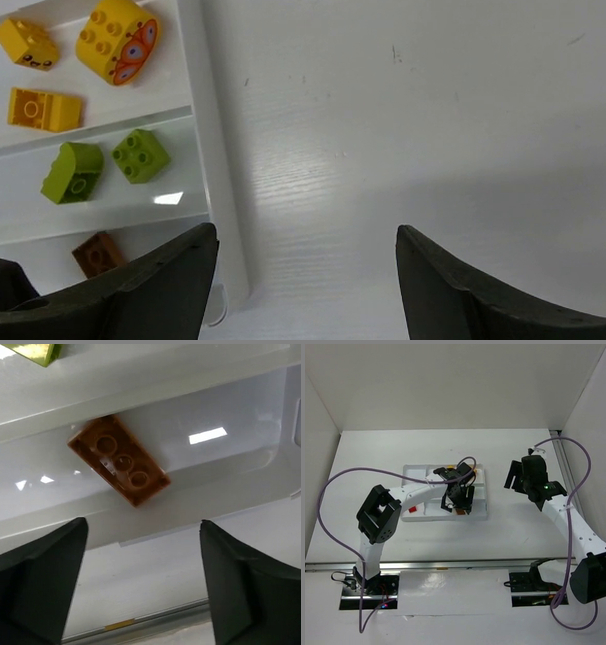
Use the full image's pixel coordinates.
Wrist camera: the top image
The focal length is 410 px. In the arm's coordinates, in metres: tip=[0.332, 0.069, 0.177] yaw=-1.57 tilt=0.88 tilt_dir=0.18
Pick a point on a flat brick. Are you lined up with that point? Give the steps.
Flat brick: pixel (44, 107)
Where the gripper would land if lowered straight down: (360, 205)
Error right in the picture ≈ -0.251 m
Error up in the picture ≈ 0.078 m
Picture right, in the arm's axes = (cos(yaw), sin(yaw)) = (cos(-1.57), sin(-1.57)) = (0.001, -1.000)
Picture up, in the arm's axes = (-sin(yaw), cos(yaw)) = (1.000, 0.001)
Move = error right × picture right + error up × picture up = -0.251 × (0.001, -1.000) + 0.078 × (1.000, 0.001) = (0.078, 0.251) m
Target = tip + move = (0.332, 0.069) + (0.078, 0.251) = (0.410, 0.320) m
Length of the move = √(0.078² + 0.251²) = 0.263 m
Lined up (within 0.02 m)? 0.263 ≥ 0.02, so no
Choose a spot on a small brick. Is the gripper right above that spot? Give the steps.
Small brick: pixel (27, 42)
Where the gripper would land if lowered straight down: (360, 205)
Error right in the picture ≈ -0.258 m
Error up in the picture ≈ 0.128 m
Picture right, in the arm's axes = (cos(yaw), sin(yaw)) = (cos(-1.57), sin(-1.57)) = (0.001, -1.000)
Picture up, in the arm's axes = (-sin(yaw), cos(yaw)) = (1.000, 0.001)
Move = error right × picture right + error up × picture up = -0.258 × (0.001, -1.000) + 0.128 × (1.000, 0.001) = (0.128, 0.258) m
Target = tip + move = (0.332, 0.069) + (0.128, 0.258) = (0.460, 0.327) m
Length of the move = √(0.128² + 0.258²) = 0.288 m
Lined up (within 0.02 m)? 0.288 ≥ 0.02, so no
